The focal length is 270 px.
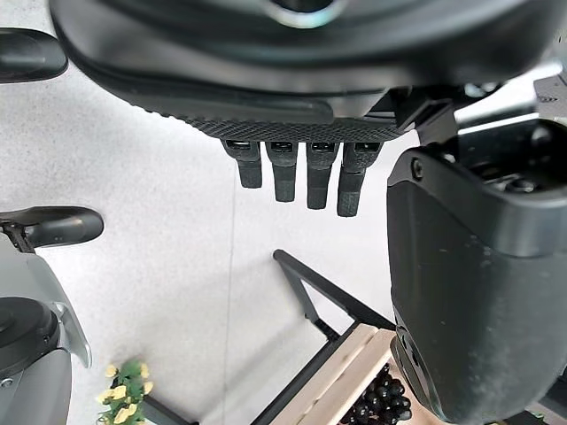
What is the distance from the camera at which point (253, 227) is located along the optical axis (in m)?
0.62

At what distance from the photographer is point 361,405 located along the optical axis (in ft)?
1.25

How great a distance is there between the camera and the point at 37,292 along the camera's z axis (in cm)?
23.1

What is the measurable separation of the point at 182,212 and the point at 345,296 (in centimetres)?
36.7

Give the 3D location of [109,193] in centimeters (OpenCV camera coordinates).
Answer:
(-32.4, -4.8, 46.2)

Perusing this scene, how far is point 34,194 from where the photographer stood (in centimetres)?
41.1

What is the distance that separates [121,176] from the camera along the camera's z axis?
465 mm

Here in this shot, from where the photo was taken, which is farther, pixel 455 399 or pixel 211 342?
pixel 211 342

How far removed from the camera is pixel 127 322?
1.689ft

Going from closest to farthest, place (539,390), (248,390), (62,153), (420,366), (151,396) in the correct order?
(539,390) → (420,366) → (62,153) → (151,396) → (248,390)

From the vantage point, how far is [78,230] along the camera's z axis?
0.44 metres

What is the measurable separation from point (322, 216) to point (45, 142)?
0.58 m

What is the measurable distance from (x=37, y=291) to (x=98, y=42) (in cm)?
28.6

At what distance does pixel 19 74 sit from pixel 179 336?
51.5 centimetres

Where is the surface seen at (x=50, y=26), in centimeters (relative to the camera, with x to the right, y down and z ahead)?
(-35.8, -28.2, 37.8)

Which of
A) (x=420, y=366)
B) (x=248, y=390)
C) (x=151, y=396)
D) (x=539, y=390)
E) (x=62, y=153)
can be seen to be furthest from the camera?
(x=248, y=390)

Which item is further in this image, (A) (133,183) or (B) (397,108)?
(A) (133,183)

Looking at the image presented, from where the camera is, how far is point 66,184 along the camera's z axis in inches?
16.88

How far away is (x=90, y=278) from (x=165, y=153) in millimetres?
258

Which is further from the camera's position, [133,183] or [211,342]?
[211,342]

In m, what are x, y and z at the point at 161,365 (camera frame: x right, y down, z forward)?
(-0.289, 0.307, 0.570)

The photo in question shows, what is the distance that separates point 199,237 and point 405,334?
1.735 feet

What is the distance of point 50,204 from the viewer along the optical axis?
42.5cm
